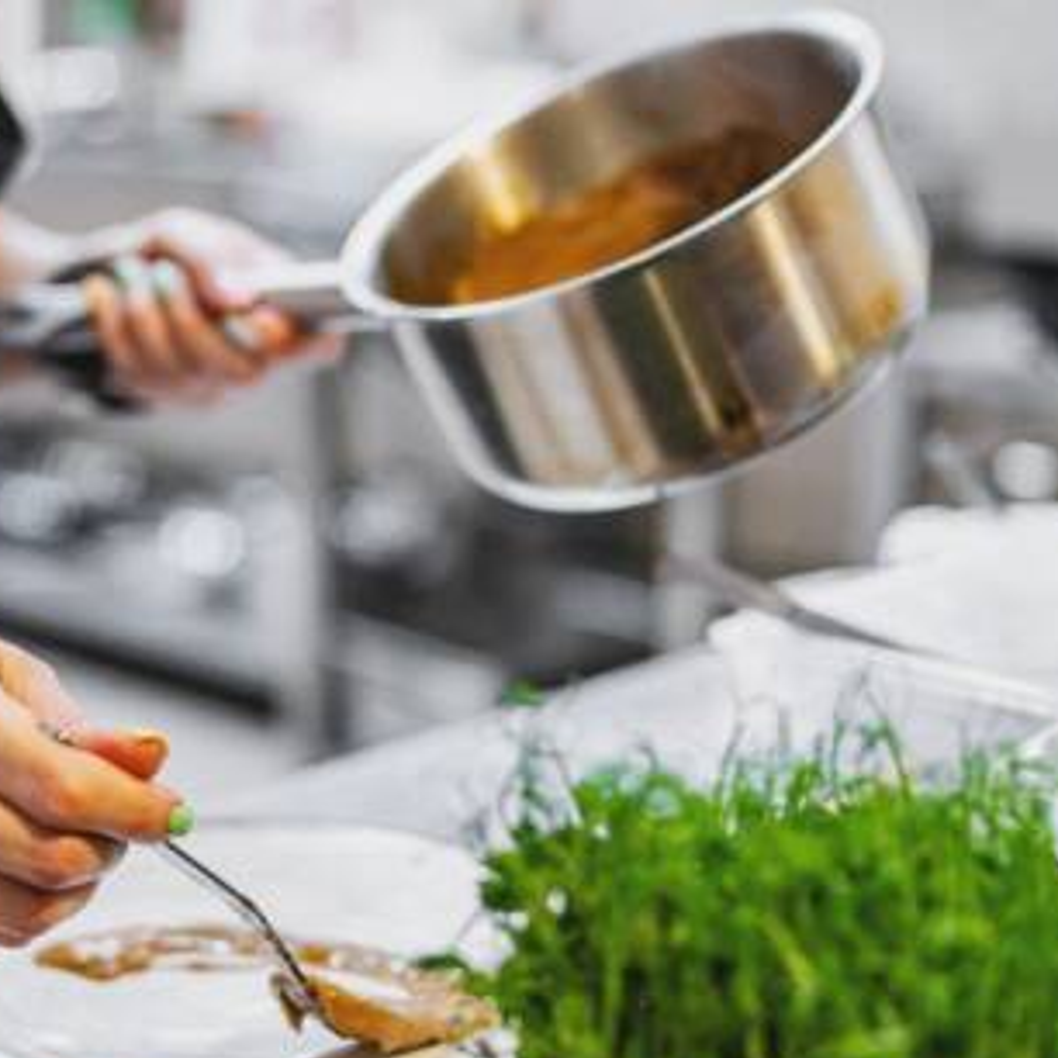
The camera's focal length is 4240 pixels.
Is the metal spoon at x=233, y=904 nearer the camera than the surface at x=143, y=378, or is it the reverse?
For the metal spoon at x=233, y=904 versus the surface at x=143, y=378, closer to the camera is the metal spoon at x=233, y=904.
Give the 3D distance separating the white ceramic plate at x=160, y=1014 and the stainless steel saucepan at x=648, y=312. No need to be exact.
A string stretched from the white ceramic plate at x=160, y=1014 to the stainless steel saucepan at x=648, y=312 would measure 0.3 meters.
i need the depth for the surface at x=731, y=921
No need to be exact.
Judging by eye, the surface at x=731, y=921 is 1.2 meters from the camera.
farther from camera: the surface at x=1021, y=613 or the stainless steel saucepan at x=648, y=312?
Of the surface at x=1021, y=613 and the stainless steel saucepan at x=648, y=312, the one with the larger depth is the surface at x=1021, y=613.
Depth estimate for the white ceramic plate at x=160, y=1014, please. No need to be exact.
The range from the camera to the white ceramic plate at x=160, y=1014 is 1.5 meters.
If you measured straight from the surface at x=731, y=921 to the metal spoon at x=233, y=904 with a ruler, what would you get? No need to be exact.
The surface at x=731, y=921 and the metal spoon at x=233, y=904 are 0.3 meters apart.
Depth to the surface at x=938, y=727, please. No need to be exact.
Along the camera's viewing axis, the surface at x=938, y=727 is 1.6 meters out.
